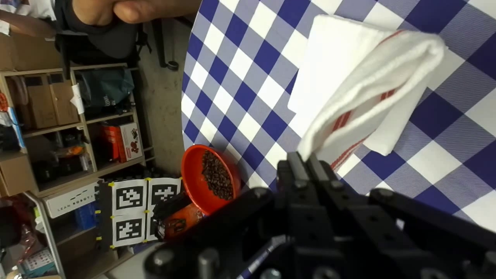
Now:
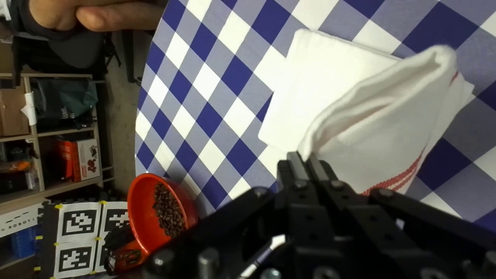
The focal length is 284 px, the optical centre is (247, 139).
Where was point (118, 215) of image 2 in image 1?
[162, 190]
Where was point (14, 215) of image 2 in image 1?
[76, 193]
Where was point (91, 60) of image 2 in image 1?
[128, 50]
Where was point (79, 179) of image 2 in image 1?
[125, 159]
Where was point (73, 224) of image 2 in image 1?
[124, 199]
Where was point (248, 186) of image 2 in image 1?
[281, 150]
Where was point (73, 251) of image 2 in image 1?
[127, 222]
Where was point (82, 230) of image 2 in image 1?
[133, 204]
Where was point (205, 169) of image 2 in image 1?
[244, 138]
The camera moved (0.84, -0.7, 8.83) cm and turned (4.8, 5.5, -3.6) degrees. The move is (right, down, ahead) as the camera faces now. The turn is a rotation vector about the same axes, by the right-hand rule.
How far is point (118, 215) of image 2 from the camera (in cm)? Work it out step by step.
In image 1: (162, 190)
Lens distortion: small
Without the rotation = (162, 190) rotated by (-4.8, -5.5, 3.6) degrees = (125, 211)
Shift in x = 125 - 118 = 7 px, too small to triangulate
Depth ≈ 190.8 cm
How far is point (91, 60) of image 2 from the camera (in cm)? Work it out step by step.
In image 1: (128, 50)
Lens distortion: small
Without the rotation = (128, 50) rotated by (-4.8, -5.5, 3.6) degrees = (103, 64)
Shift in x = 103 - 91 = 12 px
Pixels from centre = 103 - 247 = -144 px
Depth = (focal length × move right - pixels from centre × move ahead) / shift = (284 × 0.84 - (-144) × 8.83) / 12 = (238.56 - (-1271.52)) / 12 = 1510.08 / 12 = 125.8 cm
